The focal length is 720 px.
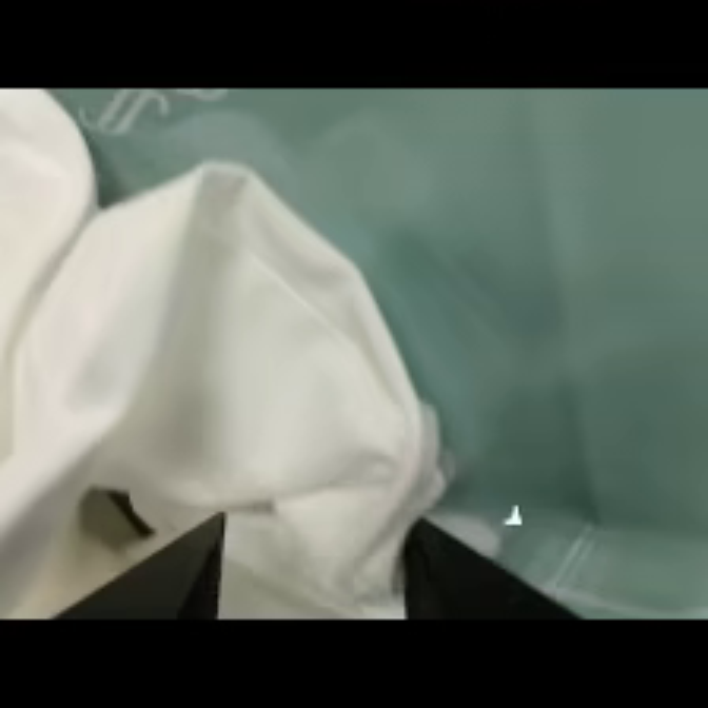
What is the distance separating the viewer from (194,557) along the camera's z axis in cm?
16.1

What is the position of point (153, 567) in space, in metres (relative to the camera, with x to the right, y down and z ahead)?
(-0.033, 0.037, 0.154)

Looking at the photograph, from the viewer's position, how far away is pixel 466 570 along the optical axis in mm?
156

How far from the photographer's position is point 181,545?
16.7 centimetres

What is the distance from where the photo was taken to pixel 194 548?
16.6 cm

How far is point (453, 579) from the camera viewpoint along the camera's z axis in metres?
0.154

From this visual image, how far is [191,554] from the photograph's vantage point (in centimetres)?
16.3

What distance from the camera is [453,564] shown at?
0.525 feet

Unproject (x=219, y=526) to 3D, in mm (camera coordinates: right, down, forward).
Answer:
(-22, 33, 182)

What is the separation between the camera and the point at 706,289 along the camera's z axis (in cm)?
11.8

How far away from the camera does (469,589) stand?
0.147 metres

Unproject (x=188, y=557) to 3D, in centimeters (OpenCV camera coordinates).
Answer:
(-2.6, 3.6, 16.0)
